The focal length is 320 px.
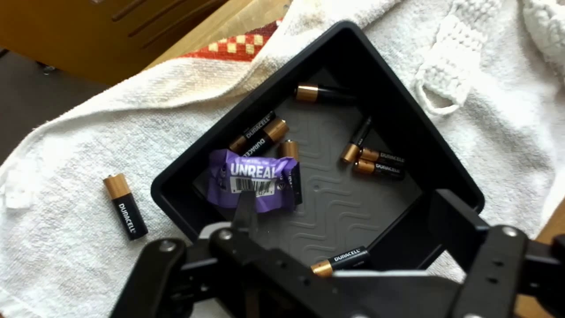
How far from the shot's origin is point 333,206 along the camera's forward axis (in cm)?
26.3

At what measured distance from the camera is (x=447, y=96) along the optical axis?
0.27 meters

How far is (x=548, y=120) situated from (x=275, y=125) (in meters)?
0.25

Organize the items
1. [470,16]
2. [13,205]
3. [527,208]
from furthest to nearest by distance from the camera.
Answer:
[527,208], [470,16], [13,205]

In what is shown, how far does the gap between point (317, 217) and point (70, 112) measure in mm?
196

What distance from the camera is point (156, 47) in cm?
48.4

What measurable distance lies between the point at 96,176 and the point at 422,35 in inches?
10.94

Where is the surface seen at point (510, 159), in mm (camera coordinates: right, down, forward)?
(203, -1, 291)

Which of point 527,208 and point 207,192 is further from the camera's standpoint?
point 527,208

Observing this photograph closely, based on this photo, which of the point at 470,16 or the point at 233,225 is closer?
the point at 233,225

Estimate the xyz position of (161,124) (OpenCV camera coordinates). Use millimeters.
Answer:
(-90, -27, 239)

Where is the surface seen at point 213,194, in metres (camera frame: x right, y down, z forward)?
(-0.050, 0.024, 0.233)

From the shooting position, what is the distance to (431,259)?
23.2cm

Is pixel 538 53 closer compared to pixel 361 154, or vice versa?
pixel 361 154

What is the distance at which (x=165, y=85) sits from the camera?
23.1cm

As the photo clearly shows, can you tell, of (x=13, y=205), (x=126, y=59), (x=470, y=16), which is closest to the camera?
(x=13, y=205)

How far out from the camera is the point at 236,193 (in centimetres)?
22.4

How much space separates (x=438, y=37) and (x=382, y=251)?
0.18m

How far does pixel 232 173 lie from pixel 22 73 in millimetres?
1012

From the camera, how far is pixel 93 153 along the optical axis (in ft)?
0.76

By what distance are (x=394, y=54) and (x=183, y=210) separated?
203 mm

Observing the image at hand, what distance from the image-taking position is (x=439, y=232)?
0.499ft

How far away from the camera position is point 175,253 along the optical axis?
102 mm
